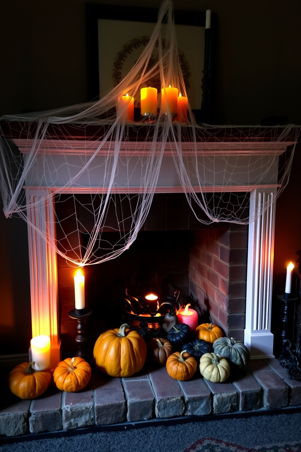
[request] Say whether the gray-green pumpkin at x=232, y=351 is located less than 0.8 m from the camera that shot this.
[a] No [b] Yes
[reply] a
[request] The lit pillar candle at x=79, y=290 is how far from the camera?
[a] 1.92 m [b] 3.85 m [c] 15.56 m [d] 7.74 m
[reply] a
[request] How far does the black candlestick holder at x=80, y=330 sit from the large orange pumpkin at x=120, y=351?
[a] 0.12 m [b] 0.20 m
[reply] b
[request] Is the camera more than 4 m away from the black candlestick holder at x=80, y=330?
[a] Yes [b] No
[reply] b
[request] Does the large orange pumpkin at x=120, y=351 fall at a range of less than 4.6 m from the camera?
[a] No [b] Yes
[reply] b
